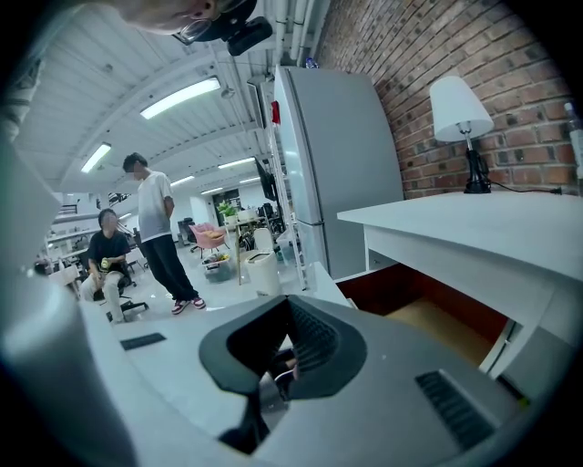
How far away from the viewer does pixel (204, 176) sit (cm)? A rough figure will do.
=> roughly 366 cm
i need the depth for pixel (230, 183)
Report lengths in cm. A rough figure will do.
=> roughly 385 cm
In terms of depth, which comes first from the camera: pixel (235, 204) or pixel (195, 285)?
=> pixel (195, 285)
